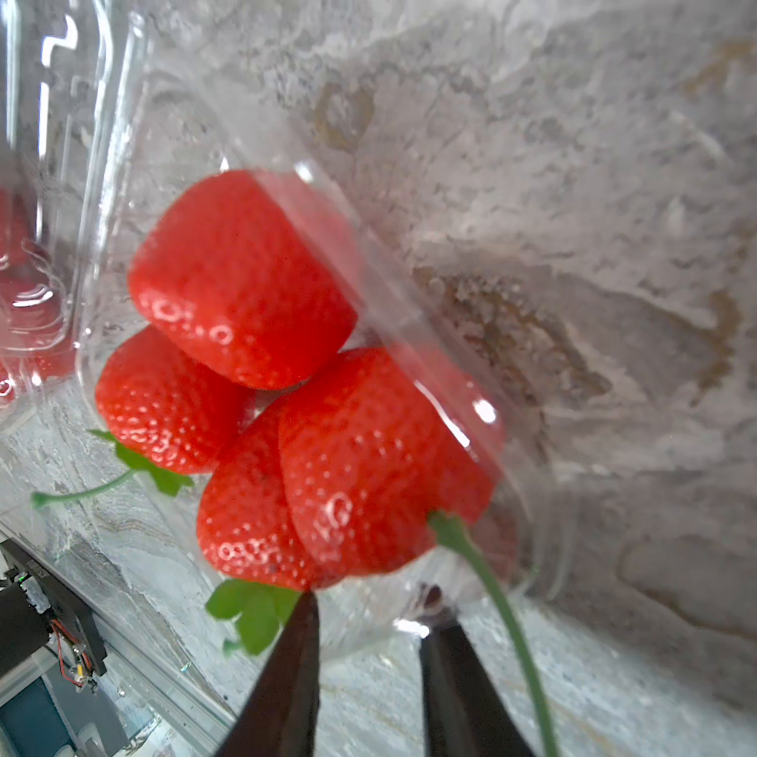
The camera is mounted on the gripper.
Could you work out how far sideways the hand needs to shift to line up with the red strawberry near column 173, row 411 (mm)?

Approximately 45 mm to the left.

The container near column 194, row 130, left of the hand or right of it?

left

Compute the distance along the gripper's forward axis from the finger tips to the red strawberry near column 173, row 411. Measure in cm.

Something like 2 cm.

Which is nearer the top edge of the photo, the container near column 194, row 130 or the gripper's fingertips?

The container near column 194, row 130 is closer to the top edge than the gripper's fingertips.

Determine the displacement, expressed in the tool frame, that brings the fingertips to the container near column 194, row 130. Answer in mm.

Move 48 mm to the left, 91 mm up and 62 mm forward.

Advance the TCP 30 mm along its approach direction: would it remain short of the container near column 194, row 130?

yes

